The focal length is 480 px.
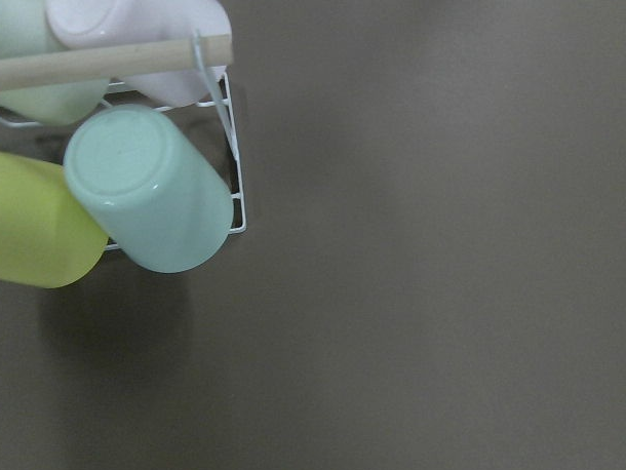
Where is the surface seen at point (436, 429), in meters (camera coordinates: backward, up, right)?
(-0.374, -0.153, 0.097)

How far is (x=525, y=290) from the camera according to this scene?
15.50 inches

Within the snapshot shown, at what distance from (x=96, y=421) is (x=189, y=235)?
19.2 centimetres

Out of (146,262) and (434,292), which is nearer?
(146,262)

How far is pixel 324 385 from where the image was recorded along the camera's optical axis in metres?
0.375

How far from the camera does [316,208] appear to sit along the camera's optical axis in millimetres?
397

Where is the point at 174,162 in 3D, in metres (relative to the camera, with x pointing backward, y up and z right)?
(-0.238, 0.036, -0.069)

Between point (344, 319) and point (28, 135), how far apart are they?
29.7cm

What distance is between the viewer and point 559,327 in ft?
1.281

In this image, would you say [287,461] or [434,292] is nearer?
[287,461]

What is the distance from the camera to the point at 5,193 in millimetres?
228

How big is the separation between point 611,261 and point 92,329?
428mm

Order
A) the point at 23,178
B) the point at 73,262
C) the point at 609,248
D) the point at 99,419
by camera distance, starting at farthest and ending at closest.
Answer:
the point at 609,248 > the point at 99,419 > the point at 73,262 > the point at 23,178

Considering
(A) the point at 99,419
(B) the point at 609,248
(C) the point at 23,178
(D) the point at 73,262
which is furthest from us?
(B) the point at 609,248

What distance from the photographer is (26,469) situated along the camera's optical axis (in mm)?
352

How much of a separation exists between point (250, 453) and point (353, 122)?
0.918 feet

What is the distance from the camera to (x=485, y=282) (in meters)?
0.393

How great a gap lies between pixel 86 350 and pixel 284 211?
189 millimetres

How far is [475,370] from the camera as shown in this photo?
0.382 m

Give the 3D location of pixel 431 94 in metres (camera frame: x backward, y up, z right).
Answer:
(-0.416, 0.122, 0.103)

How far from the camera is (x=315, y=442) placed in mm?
368

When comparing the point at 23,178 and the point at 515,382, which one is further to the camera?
the point at 515,382

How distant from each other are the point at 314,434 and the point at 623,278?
28.8 centimetres
